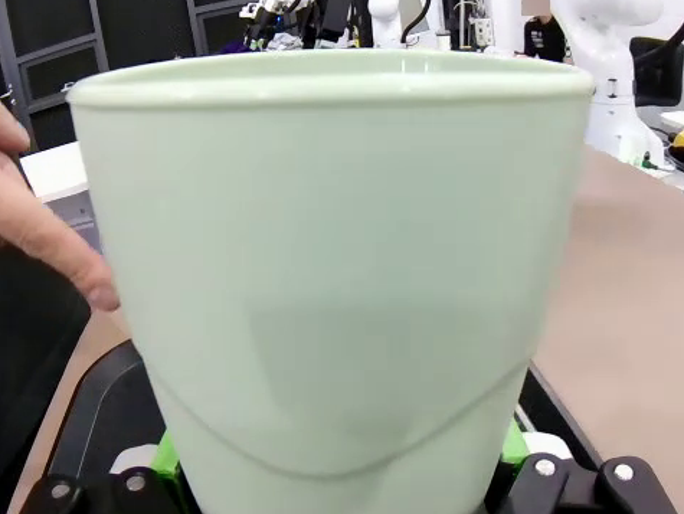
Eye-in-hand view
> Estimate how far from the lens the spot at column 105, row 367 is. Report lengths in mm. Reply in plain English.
Estimated at 314 mm.
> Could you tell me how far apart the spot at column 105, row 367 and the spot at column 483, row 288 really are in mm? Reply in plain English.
Roughly 313 mm.
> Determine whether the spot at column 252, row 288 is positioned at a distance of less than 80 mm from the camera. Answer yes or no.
yes
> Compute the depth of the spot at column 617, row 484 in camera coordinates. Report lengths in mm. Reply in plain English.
Around 87 mm.
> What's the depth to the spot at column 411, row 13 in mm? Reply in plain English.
About 1875 mm.
